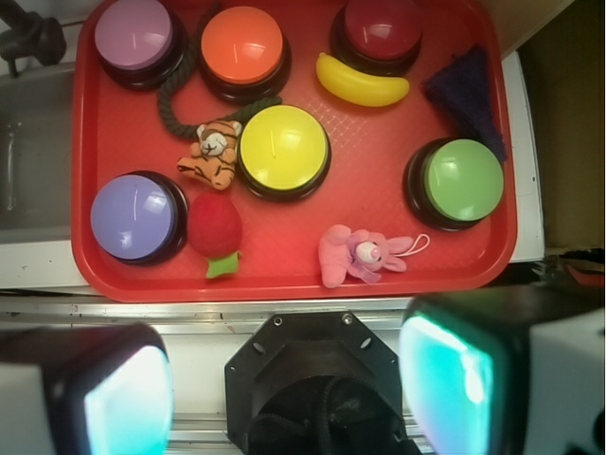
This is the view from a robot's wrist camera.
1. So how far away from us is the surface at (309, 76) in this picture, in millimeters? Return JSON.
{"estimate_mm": 302}
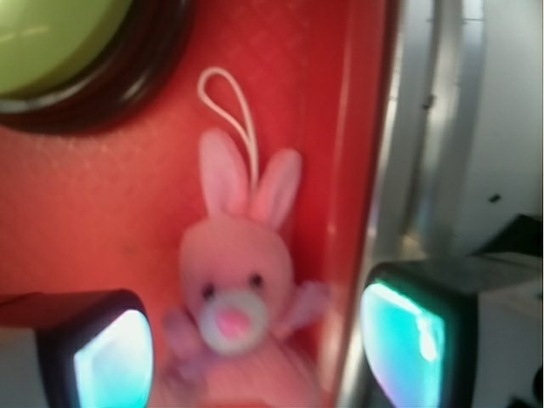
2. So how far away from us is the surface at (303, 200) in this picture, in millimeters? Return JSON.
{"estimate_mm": 98}
